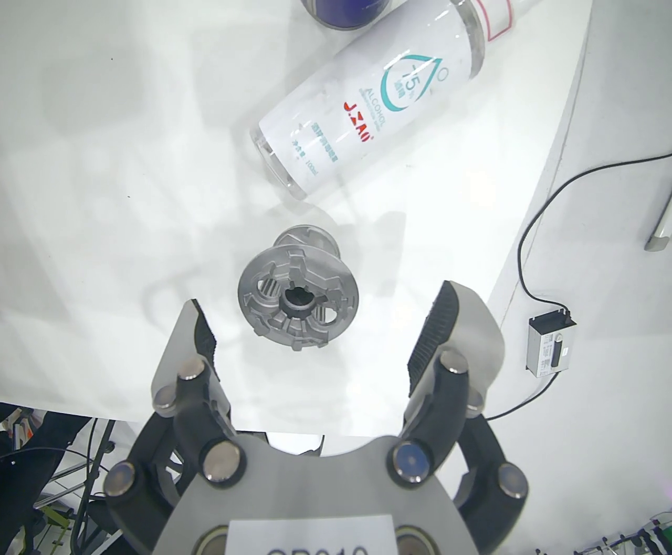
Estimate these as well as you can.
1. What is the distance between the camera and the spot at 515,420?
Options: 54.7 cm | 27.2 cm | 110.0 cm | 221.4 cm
110.0 cm
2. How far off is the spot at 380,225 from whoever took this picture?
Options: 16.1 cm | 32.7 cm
16.1 cm
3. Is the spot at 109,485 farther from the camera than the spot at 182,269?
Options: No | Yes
No
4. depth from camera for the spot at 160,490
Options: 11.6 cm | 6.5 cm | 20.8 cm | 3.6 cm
6.5 cm
